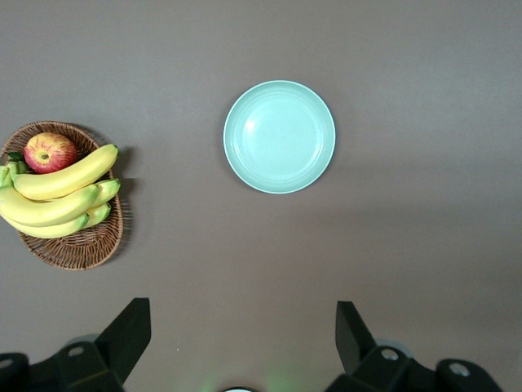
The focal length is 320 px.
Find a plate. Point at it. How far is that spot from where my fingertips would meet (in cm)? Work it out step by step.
Where the fingertips would meet: pixel (243, 319), depth ≈ 16.4 cm
Plate: pixel (280, 128), depth ≈ 58.0 cm
Forward = object depth − fingertip depth = 58.0 − 16.4 = 41.6 cm
Right of the fingertips ≈ 4.1 cm
Down from the fingertips ≈ -19.2 cm
Distance = √(forward² + right² + down²) = √(41.6² + 4.1² + (-19.2)²) = 46.0 cm
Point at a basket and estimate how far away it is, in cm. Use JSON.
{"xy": [87, 248], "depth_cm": 61.6}
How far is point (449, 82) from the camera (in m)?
0.57
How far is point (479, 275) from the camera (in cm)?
64.4
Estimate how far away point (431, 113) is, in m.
0.58
